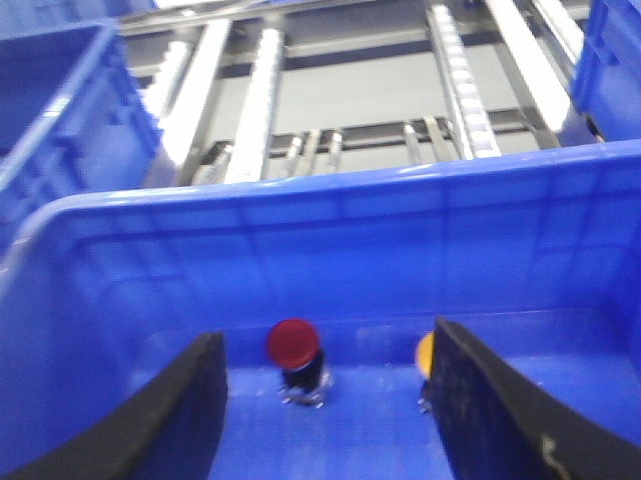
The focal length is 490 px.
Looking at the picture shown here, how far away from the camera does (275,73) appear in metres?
0.832

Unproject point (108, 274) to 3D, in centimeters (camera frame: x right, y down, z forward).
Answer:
(-16.5, 3.6, 39.2)

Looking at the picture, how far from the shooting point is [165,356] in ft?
1.437

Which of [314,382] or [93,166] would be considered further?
[93,166]

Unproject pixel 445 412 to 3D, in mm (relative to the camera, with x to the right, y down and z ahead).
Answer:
(27, 39, 106)

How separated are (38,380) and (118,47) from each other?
0.401 meters

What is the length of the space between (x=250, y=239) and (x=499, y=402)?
0.290m

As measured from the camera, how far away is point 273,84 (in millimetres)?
807

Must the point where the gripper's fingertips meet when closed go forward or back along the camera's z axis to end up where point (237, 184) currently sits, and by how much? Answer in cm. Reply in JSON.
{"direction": "forward", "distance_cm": 21.7}

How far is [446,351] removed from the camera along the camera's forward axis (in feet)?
0.334

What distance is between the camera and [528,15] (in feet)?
2.767

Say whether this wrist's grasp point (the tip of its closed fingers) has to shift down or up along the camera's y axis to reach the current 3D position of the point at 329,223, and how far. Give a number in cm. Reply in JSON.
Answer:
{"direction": "up", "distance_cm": 3.6}

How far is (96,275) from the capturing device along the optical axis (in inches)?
15.19

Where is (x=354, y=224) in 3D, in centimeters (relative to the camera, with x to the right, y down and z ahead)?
(2.5, -0.3, 34.3)

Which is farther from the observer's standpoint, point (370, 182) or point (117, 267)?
point (117, 267)

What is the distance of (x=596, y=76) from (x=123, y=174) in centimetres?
53.3

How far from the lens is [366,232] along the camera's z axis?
348 millimetres

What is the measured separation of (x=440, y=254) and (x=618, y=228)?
119 mm

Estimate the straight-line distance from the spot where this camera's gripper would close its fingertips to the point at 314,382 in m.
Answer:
0.269

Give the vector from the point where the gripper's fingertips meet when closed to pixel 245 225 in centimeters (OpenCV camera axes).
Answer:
(-5.4, -3.4, 23.1)

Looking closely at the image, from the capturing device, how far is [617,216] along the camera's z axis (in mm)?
332

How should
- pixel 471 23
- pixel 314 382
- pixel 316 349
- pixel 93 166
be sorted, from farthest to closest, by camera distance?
pixel 471 23 > pixel 93 166 > pixel 314 382 > pixel 316 349

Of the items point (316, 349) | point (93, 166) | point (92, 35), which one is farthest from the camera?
point (92, 35)

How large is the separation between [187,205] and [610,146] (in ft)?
0.891

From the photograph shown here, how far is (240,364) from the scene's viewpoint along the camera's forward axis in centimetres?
42.6

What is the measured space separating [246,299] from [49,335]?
0.477ft

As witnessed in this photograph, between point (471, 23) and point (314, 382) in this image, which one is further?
point (471, 23)
